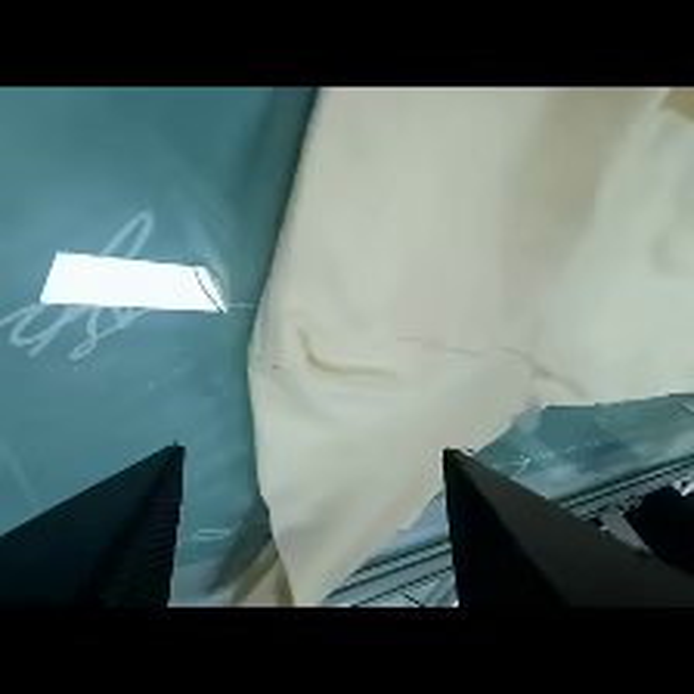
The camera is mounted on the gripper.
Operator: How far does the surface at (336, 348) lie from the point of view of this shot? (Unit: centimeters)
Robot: About 27.2 centimeters
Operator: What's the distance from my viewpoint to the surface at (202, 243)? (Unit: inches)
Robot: About 8.1 inches
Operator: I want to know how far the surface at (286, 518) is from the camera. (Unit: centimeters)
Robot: About 34.4 centimeters
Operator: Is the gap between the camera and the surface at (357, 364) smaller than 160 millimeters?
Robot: No
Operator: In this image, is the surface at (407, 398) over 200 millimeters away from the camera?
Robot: Yes
